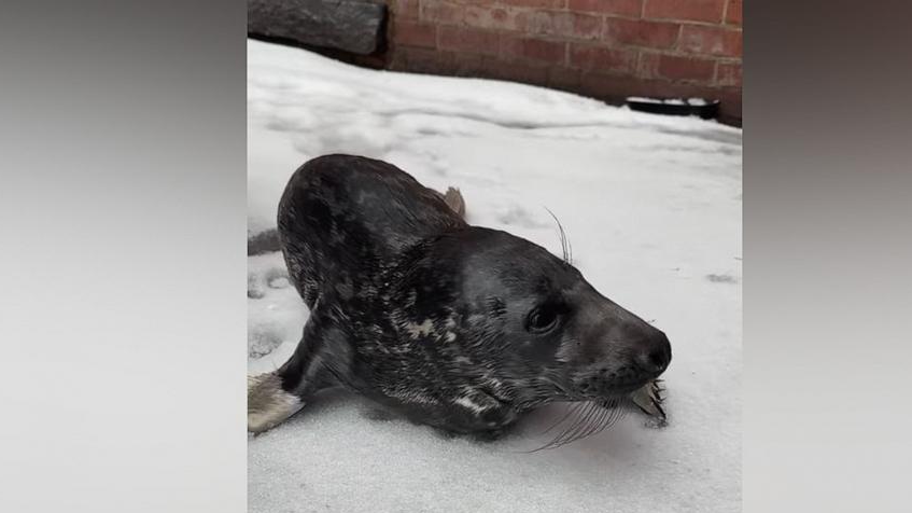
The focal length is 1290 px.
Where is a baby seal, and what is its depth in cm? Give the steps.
Pixel: (443, 309)
Opposite edges: (284, 254), (656, 387)
Span in the image = √((656 − 284)² + (387 − 254)²) = 395 px
Real span ≈ 45.0 cm
Depth = focal length × real span / span in the image = 1290 × 45.0 / 395 = 147.0 cm
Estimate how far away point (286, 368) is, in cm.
148.3
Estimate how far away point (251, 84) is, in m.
1.470
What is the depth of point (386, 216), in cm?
148.6
